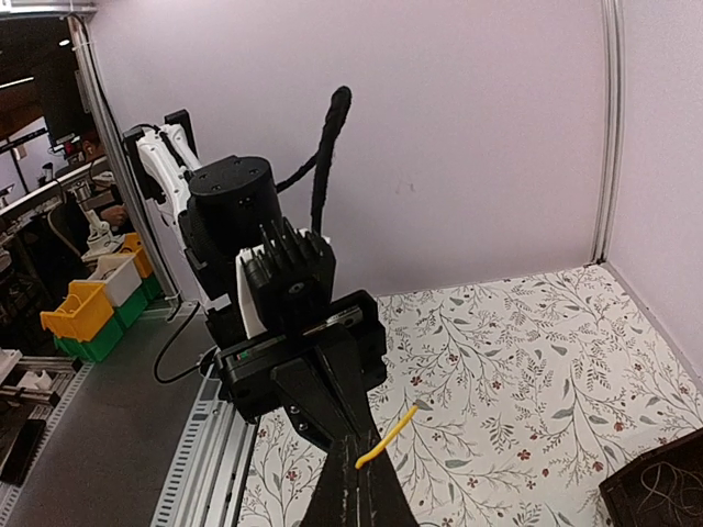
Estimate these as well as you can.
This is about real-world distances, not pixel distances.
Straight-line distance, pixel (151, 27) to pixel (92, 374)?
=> Around 29.0 inches
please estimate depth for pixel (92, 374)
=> Around 26.5 inches
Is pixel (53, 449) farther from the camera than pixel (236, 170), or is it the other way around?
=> Pixel (53, 449)
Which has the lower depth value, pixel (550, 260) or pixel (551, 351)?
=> Pixel (551, 351)
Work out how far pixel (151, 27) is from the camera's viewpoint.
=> Around 21.3 inches
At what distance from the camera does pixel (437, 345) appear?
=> Around 24.4 inches
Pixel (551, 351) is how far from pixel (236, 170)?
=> Around 21.8 inches
